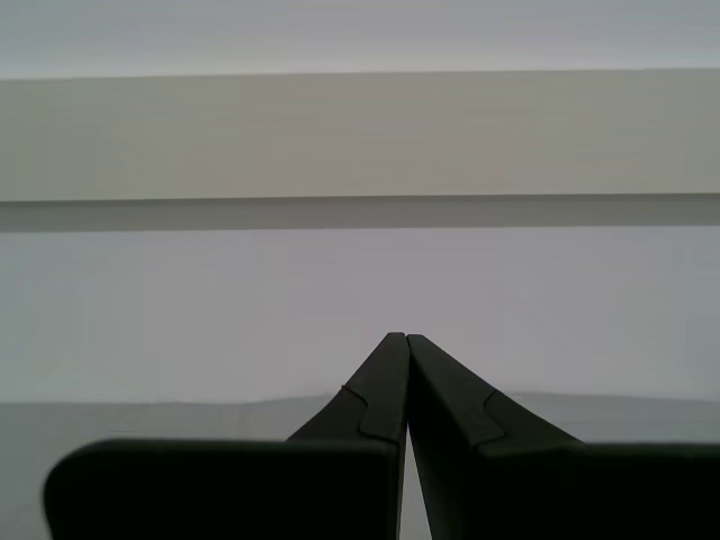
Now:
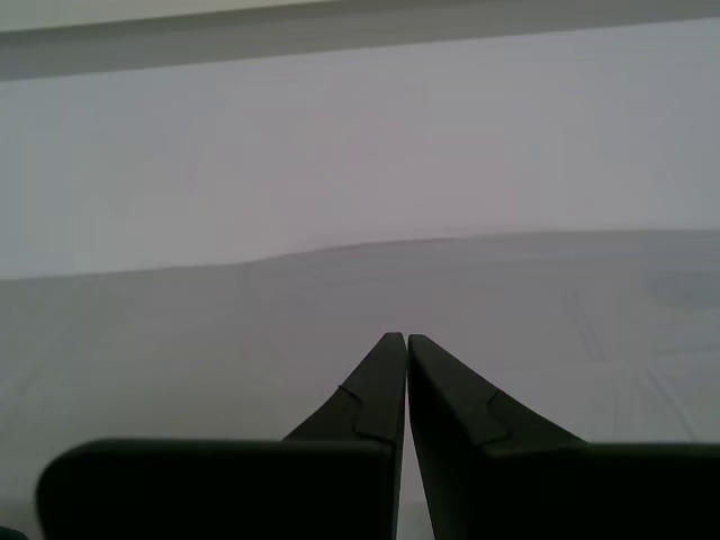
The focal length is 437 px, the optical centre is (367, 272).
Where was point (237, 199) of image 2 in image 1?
[254, 345]
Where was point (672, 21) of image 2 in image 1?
[642, 226]
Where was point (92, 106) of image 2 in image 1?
[138, 258]
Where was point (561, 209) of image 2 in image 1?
[556, 374]
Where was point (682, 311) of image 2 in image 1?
hidden
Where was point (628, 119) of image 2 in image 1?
[612, 300]
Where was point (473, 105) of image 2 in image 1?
[474, 280]
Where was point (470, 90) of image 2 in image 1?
[472, 268]
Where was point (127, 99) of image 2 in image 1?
[170, 255]
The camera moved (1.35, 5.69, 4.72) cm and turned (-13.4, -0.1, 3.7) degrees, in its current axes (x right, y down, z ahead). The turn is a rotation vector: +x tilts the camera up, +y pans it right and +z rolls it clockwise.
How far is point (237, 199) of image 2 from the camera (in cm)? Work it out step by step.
Same point in image 1: (254, 345)
Lens distortion: small
Corrected for the turn = (254, 345) rotated by (13.4, 0.1, -3.7) degrees = (258, 249)
Shift in y = 249 − 199 = 50 px
Pixels from centre = 249 − 272 = -23 px
Depth = (focal length × move down − pixels from centre × move ahead) ÷ shift = (437 × 5.69 − (-23) × 4.72) ÷ 50 = (2486.53 − (-108.56)) ÷ 50 = 2595.09 ÷ 50 = 51.9 cm
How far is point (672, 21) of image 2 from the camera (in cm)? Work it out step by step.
Same point in image 1: (642, 226)
Lens distortion: small
Corrected for the turn = (642, 226) rotated by (13.4, 0.1, -3.7) degrees = (652, 99)
Shift in y = 99 − 21 = 78 px
Pixels from centre = 99 − 272 = -173 px
Depth = (focal length × move down − pixels from centre × move ahead) ÷ shift = (437 × 5.69 − (-173) × 4.72) ÷ 78 = (2486.53 − (-816.56)) ÷ 78 = 3303.09 ÷ 78 = 42.3 cm
